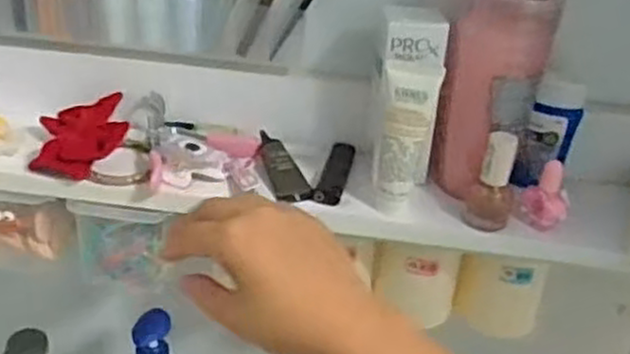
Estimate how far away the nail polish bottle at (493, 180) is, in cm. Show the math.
Endpoints: (513, 133), (478, 229)
Physical span ≈ 6.8 cm
Span in pixels = sqrt((513 - 478)^2 + (229 - 133)^2) = 102 px
Focal length ≈ 760 px
Depth = focal length * physical span / span in pixels = 760 * 6.8 / 102 = 50.7 cm
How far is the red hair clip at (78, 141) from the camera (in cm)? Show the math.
Endpoints: (28, 164), (128, 130)
Physical span ≈ 7.8 cm
Span in pixels = sqrt((128 - 28)^2 + (164 - 130)^2) = 106 px
Depth = focal length * physical span / span in pixels = 760 * 7.8 / 106 = 55.9 cm
